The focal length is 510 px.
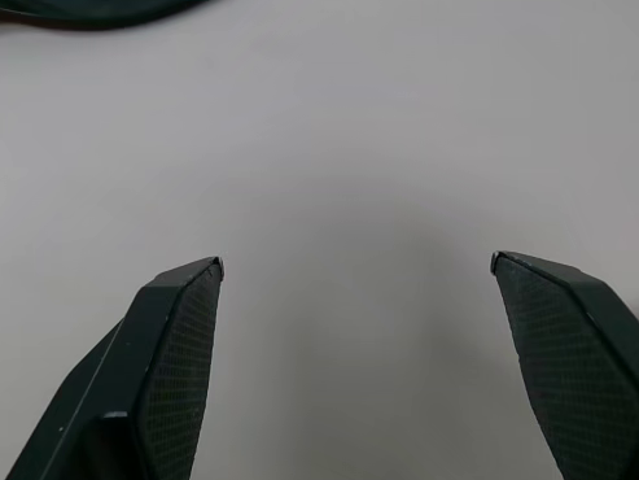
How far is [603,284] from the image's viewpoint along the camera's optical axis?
0.078m

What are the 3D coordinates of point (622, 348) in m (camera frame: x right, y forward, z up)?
(0.039, 0.067, -0.014)

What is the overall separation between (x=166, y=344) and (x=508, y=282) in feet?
0.214

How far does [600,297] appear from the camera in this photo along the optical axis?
7.5cm

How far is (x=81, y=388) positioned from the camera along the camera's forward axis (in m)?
0.062

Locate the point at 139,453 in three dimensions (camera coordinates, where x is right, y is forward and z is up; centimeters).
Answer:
(-2.1, 6.0, -2.5)

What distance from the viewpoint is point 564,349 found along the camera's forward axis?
0.253 feet

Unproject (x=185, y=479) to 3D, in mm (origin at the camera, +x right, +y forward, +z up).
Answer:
(-20, 75, -35)

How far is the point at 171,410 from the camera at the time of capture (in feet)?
0.230

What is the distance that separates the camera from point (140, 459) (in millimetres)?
61

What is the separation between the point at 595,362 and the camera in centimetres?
6.9

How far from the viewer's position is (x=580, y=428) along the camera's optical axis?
0.239 feet

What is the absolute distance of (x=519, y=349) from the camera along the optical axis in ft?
0.312
